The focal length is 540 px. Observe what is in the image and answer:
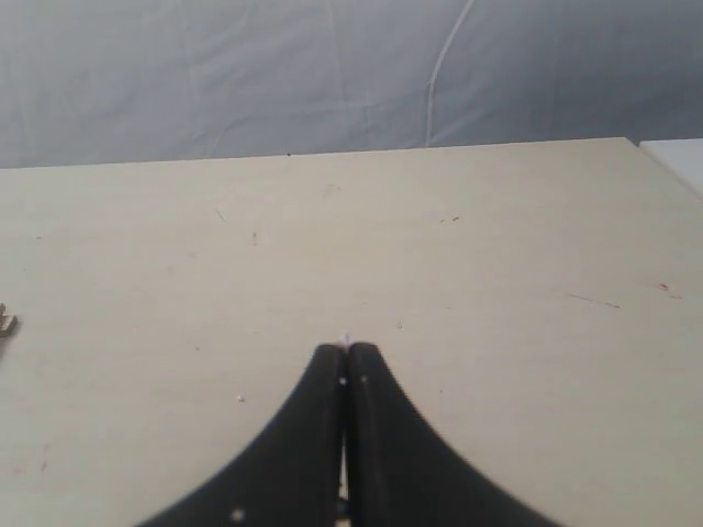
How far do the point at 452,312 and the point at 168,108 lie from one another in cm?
57.8

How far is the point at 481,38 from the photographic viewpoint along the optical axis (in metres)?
0.75

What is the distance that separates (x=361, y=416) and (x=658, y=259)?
465mm

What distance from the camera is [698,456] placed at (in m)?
0.31

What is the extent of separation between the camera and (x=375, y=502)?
0.206 feet

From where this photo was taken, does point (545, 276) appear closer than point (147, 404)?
No

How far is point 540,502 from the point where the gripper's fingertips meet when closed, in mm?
226

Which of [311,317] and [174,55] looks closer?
[311,317]

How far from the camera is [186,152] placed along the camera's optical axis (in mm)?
836

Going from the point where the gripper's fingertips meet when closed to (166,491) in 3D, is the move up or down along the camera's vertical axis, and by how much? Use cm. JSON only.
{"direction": "down", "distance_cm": 10.7}

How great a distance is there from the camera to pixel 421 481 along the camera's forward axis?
2.66 inches

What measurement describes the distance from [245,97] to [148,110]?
14.5 cm

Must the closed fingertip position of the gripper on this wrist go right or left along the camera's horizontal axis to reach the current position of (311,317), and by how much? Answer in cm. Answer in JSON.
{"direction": "left", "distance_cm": 3.0}

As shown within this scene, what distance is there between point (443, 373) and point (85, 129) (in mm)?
692

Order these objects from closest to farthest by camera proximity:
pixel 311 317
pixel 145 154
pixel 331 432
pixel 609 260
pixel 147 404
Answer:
pixel 331 432 < pixel 147 404 < pixel 311 317 < pixel 609 260 < pixel 145 154

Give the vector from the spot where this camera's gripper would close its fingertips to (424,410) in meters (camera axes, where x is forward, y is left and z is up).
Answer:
(0.223, -0.047, -0.075)

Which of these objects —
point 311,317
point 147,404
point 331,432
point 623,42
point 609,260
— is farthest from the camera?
point 623,42

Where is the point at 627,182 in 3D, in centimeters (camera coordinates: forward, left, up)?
(58.7, -29.8, 6.3)

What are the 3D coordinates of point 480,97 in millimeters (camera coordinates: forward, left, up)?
(792, -190, 210)

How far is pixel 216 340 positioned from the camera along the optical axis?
40.2cm

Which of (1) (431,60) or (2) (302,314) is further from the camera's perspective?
(1) (431,60)

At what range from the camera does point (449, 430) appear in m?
0.33

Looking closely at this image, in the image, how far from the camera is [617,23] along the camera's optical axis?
2.440 ft

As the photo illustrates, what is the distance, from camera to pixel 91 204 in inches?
23.13

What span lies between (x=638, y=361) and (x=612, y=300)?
0.216 ft

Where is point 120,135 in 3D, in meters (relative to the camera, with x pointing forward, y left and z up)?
(0.822, 0.347, 0.160)

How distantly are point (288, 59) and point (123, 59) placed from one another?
233mm
